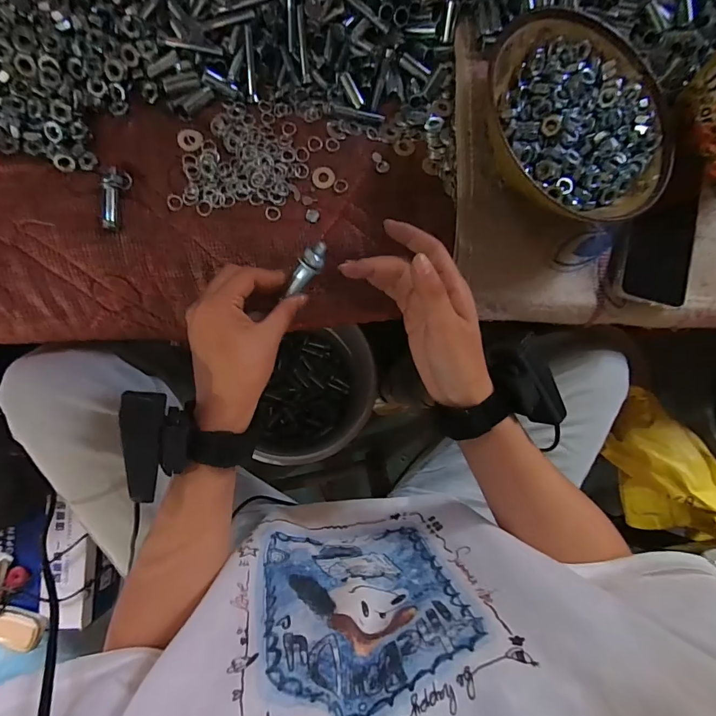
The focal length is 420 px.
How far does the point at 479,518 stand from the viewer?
355 millimetres

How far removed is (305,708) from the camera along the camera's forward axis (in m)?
0.190

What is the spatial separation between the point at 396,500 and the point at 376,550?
0.085 meters

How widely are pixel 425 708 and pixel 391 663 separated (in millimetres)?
35

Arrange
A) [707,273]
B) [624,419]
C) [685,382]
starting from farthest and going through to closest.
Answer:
[685,382] → [624,419] → [707,273]

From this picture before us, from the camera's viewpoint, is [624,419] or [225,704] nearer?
[225,704]

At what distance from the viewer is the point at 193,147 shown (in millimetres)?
393

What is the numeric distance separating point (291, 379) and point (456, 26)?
53.8 cm

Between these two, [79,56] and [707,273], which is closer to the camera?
[79,56]

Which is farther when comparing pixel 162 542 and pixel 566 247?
pixel 566 247

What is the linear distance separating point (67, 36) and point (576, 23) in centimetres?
44.8

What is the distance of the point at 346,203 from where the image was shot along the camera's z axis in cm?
40.9

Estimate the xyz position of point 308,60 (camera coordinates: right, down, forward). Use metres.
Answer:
(-0.049, -0.285, 0.413)

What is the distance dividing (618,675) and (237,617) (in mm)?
204

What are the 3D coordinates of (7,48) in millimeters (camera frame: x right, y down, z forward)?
(-293, -257, 352)

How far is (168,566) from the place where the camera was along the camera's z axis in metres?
0.288

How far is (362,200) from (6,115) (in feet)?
1.041

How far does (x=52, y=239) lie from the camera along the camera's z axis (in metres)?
0.361

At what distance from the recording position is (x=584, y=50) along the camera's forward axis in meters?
0.404

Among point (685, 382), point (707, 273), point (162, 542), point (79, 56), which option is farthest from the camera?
point (685, 382)

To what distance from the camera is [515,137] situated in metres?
0.396

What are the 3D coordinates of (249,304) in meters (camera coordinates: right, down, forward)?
(-0.088, -0.043, 0.338)

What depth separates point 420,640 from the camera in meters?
0.236
